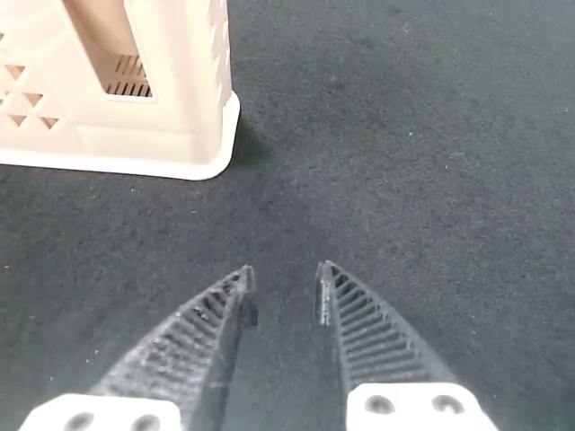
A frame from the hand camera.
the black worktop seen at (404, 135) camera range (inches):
9
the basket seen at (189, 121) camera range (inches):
8
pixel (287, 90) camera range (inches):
10
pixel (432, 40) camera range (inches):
11
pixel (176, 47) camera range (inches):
6
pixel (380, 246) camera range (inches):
8
